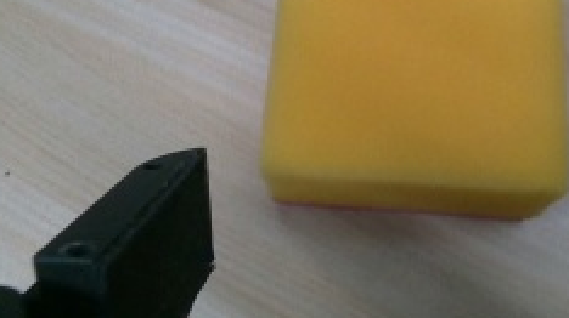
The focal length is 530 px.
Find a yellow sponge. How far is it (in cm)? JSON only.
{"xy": [414, 125], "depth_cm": 11.8}
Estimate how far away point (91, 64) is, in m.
0.150
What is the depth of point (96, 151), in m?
0.143
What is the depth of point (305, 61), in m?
0.121
